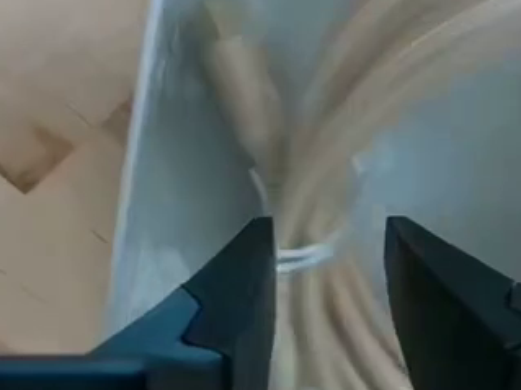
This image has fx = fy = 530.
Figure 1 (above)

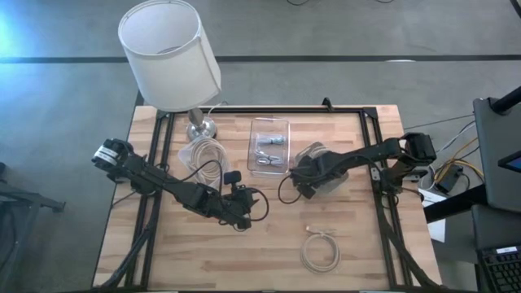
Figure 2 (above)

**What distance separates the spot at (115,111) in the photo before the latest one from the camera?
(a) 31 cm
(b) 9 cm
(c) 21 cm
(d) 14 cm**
d

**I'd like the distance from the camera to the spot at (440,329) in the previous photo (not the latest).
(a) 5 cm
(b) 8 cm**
b

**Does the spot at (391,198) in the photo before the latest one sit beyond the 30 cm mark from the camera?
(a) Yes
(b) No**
b

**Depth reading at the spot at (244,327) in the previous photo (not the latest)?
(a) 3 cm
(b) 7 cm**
b

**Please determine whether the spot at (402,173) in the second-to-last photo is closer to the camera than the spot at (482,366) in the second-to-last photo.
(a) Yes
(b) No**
b

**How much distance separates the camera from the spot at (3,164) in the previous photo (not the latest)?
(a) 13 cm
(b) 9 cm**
a

